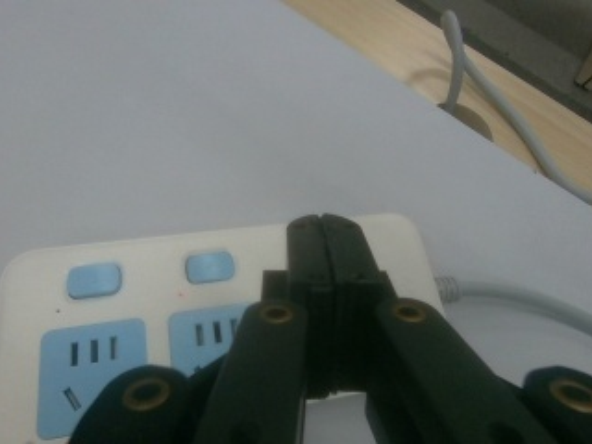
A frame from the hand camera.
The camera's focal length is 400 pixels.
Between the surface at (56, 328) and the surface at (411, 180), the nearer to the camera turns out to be the surface at (56, 328).
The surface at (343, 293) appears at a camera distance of 8 centimeters.
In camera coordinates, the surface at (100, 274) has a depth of 15 centimeters.
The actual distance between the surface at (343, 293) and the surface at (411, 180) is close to 17 centimeters.
